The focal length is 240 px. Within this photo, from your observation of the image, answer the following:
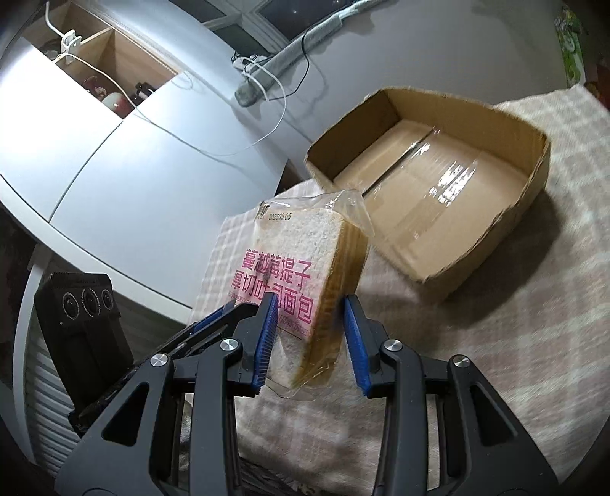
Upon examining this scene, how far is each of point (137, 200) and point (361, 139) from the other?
0.475m

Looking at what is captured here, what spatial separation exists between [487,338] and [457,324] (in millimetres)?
29

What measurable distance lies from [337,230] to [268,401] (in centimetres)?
21.8

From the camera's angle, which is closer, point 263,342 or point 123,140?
point 263,342

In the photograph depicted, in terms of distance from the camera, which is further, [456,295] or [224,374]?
[456,295]

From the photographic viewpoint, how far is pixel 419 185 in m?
0.234

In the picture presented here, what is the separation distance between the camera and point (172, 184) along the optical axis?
49.6 cm

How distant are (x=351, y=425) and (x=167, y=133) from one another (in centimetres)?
69.3

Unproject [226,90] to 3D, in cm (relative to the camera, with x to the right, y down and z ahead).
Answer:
(-27.8, -52.0, 66.2)

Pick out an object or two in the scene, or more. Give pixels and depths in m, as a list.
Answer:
- white cabinet (114, 152): 0.379 m
- checked cloth (495, 343): 0.116 m

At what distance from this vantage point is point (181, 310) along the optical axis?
45.5 centimetres

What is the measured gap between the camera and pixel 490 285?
0.460ft

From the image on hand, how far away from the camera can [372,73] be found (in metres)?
0.511

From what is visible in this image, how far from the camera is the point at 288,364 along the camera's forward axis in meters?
0.112

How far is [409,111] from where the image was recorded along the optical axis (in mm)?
272

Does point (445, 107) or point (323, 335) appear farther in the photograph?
point (445, 107)

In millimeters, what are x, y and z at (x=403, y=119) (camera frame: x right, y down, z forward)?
(148, -186, 303)

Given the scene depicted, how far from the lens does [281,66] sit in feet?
1.774
